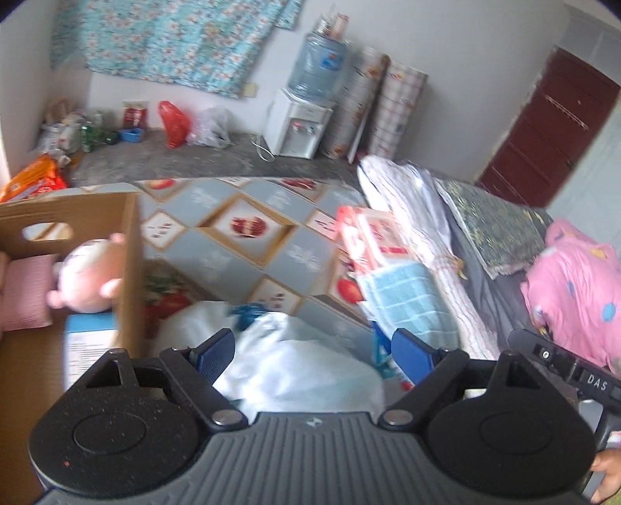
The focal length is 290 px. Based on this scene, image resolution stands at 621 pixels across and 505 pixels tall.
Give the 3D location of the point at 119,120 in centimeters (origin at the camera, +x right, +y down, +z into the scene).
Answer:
(-113.2, -84.2, 125.2)

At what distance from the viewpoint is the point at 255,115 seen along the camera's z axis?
1584mm

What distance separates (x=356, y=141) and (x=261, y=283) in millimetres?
1628

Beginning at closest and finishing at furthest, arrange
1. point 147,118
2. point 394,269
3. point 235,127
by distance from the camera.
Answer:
point 394,269 → point 147,118 → point 235,127

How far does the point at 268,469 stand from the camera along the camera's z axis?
0.045 meters

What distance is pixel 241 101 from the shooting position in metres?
1.477

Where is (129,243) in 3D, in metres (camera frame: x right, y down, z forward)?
(-0.172, -0.021, 0.232)

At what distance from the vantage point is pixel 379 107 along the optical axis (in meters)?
1.610

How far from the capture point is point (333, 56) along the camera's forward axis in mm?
1210

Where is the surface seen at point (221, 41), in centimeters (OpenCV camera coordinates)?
(-48.8, -118.2, 113.7)

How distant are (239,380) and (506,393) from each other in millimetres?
180

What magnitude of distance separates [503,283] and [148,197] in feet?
2.486

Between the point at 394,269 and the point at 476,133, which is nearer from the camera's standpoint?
the point at 394,269

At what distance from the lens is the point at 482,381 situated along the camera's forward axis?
79mm

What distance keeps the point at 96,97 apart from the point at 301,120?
4.040 ft

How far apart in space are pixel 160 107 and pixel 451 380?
1647 millimetres

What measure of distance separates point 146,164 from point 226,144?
476mm

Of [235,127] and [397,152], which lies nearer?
[235,127]

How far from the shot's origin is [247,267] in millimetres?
410

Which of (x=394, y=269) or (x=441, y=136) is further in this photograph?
(x=441, y=136)

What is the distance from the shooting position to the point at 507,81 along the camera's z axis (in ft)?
5.492

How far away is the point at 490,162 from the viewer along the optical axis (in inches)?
93.43

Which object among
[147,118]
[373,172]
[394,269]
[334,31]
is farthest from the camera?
[147,118]
